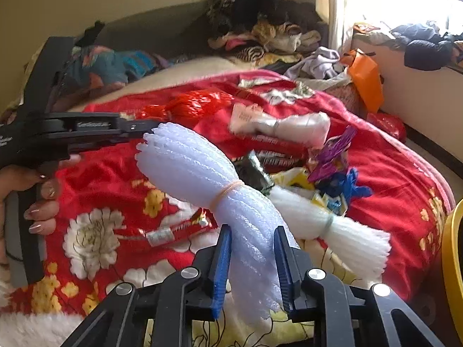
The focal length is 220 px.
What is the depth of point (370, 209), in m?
0.236
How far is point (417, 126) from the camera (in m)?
1.233
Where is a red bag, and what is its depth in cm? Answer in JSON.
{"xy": [198, 106], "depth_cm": 23.6}
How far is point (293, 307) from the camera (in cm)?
6.5
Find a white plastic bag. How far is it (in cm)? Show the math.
Position in the image: (290, 127)
Edges: (229, 122), (328, 132)
Apparent size = sqrt((328 - 229)**2 + (132 - 122)**2) = 100 px
Real size ~ 15.5 cm
Distance = focal length * real size / apparent size = 220 * 15.5 / 100 = 34.1 cm
